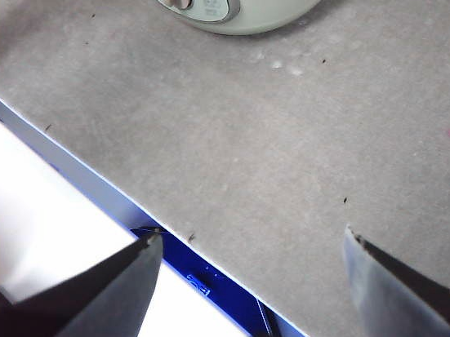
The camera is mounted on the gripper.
(1) If I want the fingers aimed exactly at the pot at column 260, row 2, how do I shift them without going forward (metres)? Return JSON. Positive means right and up.
Solution: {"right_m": 0.003, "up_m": 0.094}
(2) Advance the TCP 0.2m along its approach direction: would it remain short of the pot at column 260, row 2? Return JSON.
Solution: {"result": true}
